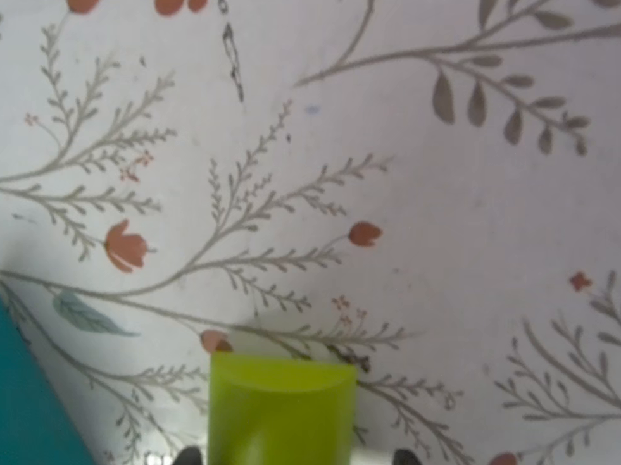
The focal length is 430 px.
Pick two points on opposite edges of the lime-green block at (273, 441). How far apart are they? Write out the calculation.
Physical size ≈ 3.1 cm
Edge pixels: (207, 437), (352, 447)
Size in the image = √((352 - 207)² + (447 - 437)²) = 145 px
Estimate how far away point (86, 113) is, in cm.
10.3
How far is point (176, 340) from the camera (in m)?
0.107
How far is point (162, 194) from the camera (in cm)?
10.3
